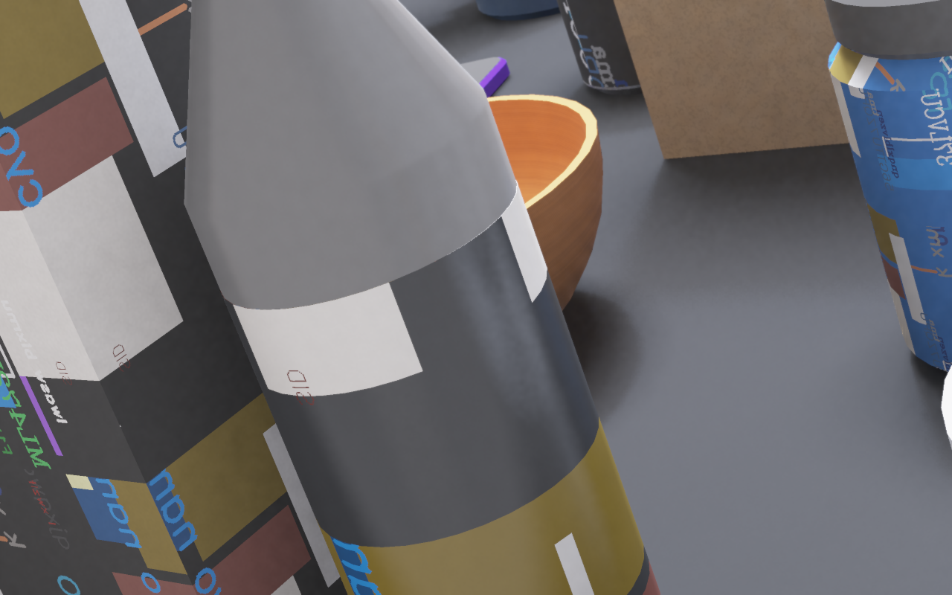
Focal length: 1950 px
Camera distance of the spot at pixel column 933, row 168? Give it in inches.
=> 16.3 inches
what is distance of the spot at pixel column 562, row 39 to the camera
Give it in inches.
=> 32.4 inches
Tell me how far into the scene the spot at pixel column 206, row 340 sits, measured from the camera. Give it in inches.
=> 14.6 inches
